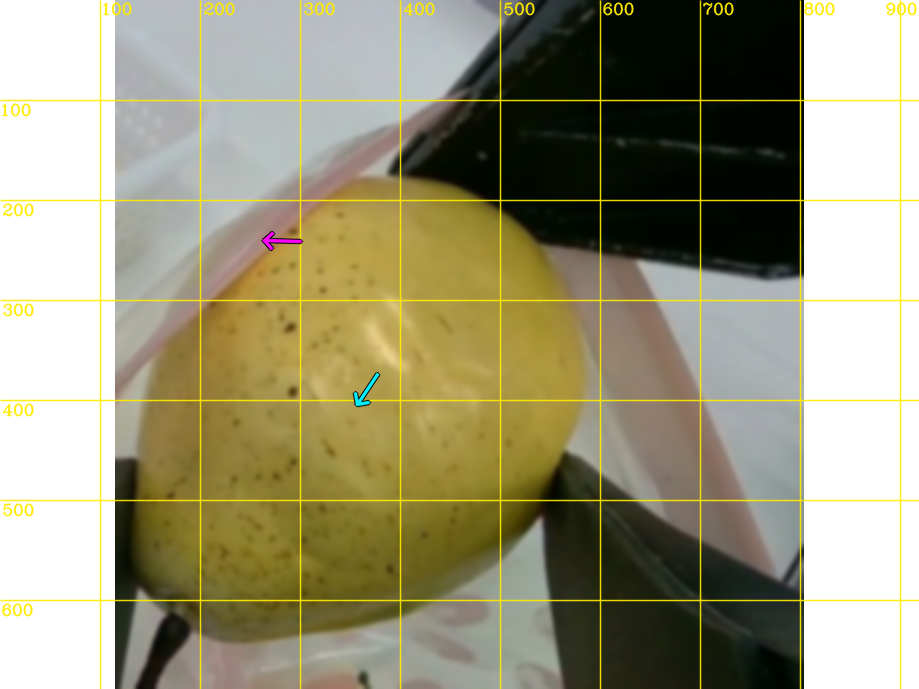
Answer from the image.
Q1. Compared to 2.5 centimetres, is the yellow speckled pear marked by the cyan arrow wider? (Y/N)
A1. Y

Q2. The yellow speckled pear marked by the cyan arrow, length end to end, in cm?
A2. 8.1 centimetres

